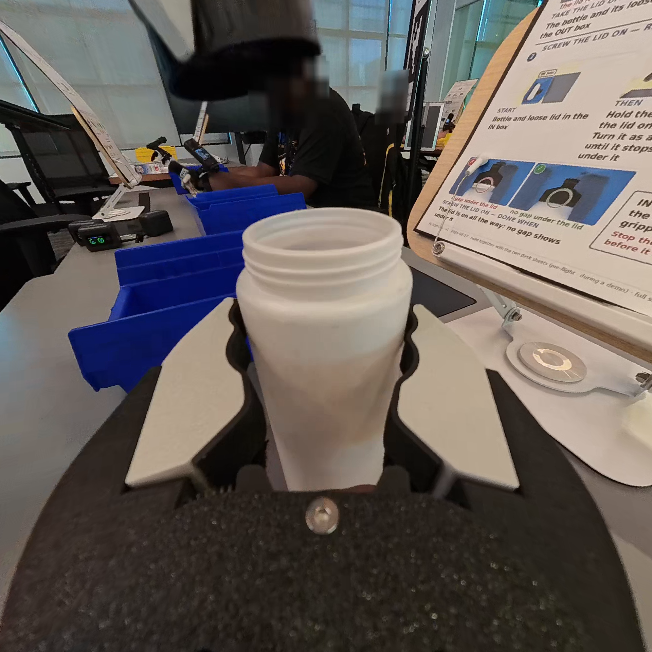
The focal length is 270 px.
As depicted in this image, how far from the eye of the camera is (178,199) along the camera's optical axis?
1.285m

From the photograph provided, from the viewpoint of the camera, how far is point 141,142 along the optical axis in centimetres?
398.4

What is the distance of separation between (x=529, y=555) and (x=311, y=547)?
0.038 m

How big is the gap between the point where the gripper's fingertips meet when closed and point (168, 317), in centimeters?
18.4

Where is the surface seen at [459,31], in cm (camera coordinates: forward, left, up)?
(465.4, -227.9, 501.2)

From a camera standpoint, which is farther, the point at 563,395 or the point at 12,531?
the point at 563,395

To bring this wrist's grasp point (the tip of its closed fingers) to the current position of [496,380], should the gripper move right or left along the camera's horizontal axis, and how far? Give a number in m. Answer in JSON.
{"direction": "right", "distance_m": 0.052}

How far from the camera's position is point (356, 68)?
451.2 cm

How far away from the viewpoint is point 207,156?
0.934 m

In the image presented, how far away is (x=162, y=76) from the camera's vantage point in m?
3.666

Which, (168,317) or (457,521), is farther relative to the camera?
(168,317)

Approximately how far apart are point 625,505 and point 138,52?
5663 mm

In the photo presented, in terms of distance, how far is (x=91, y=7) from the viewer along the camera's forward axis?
3.252 metres

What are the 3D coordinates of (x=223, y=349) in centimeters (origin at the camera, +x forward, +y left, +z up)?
(9.3, 3.5, -0.8)

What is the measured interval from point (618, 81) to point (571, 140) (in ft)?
0.128

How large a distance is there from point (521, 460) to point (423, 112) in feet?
8.830

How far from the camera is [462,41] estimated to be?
475.5cm

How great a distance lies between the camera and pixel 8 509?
0.700 feet

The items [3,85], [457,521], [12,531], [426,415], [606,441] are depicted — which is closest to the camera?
[457,521]

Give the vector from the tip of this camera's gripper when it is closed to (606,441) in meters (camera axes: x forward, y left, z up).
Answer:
(0.091, -0.240, -0.109)

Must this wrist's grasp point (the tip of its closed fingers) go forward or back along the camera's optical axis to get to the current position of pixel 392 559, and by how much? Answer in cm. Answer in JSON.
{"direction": "back", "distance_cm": 9.9}

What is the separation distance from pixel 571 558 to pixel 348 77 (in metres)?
6.110

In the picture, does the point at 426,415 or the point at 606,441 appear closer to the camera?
the point at 426,415

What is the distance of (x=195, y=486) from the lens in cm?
6.1

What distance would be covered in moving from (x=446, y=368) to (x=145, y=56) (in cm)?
555.5

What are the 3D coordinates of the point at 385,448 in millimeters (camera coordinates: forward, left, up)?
(78, -17, -35)

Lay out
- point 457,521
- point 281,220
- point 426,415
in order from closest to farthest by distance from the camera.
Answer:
point 457,521, point 426,415, point 281,220
